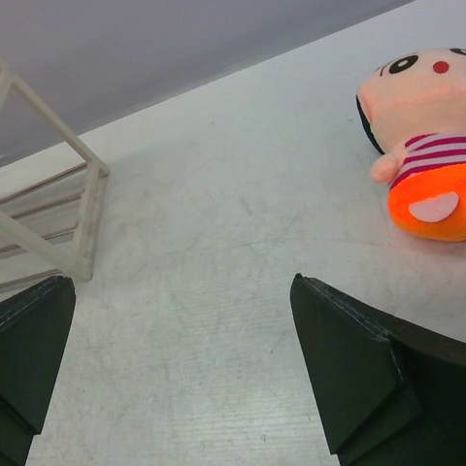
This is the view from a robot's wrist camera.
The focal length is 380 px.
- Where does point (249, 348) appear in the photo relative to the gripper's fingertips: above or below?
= below
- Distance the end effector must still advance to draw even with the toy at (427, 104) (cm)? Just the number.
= 17.9
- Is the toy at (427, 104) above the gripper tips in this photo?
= yes
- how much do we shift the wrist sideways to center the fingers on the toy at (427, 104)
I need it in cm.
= right by 19.0
